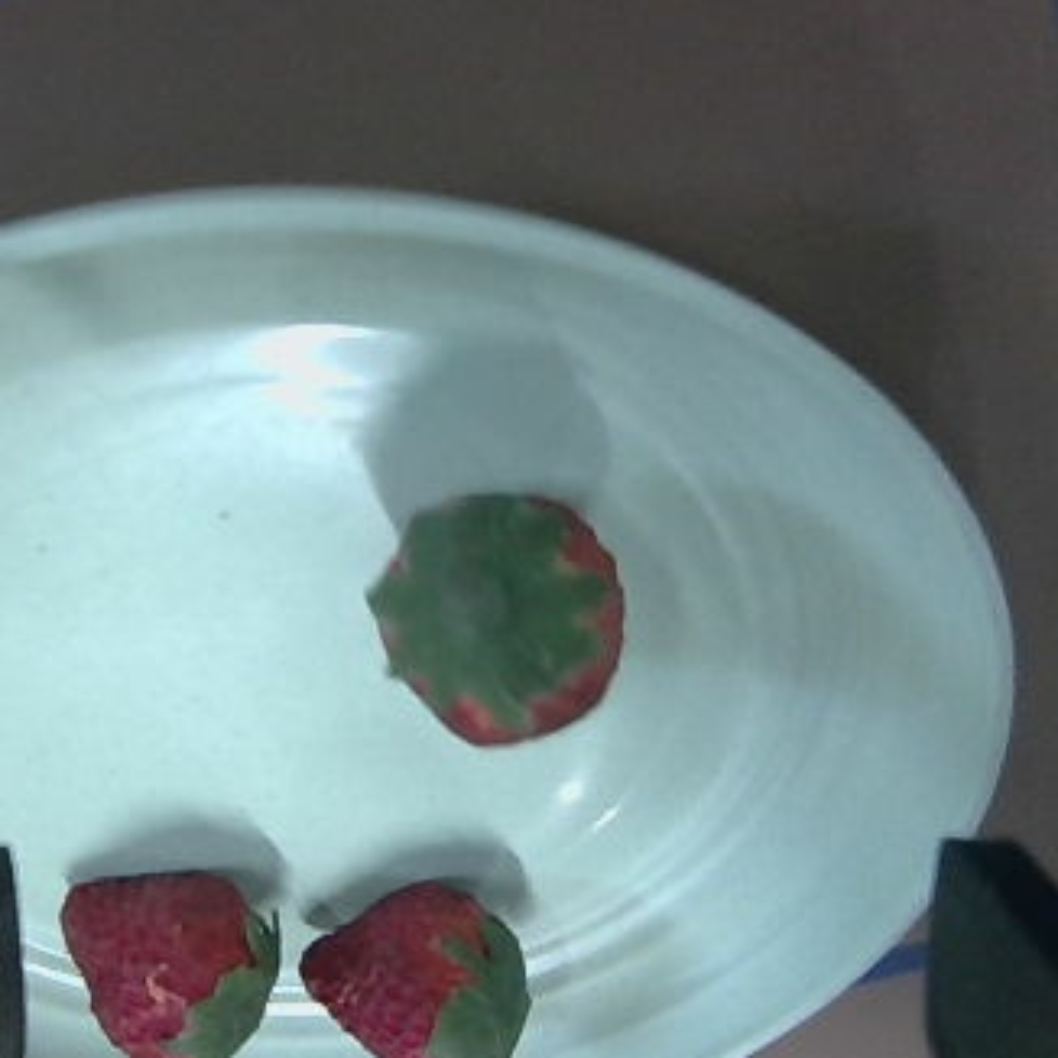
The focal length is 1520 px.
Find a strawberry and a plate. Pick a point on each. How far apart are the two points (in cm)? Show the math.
Strawberry: at (176, 955), depth ≈ 23.5 cm
Plate: at (1, 556), depth ≈ 20.1 cm
Difference across the image ≈ 6.6 cm
Depth difference = 23.5 − 20.1 = 3.4 cm
Total distance = √(difference across the image² + depth difference²) = √(6.6² + 3.4²) = 7.4 cm
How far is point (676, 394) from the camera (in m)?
0.181
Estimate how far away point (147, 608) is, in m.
0.210
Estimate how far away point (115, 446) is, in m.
0.189
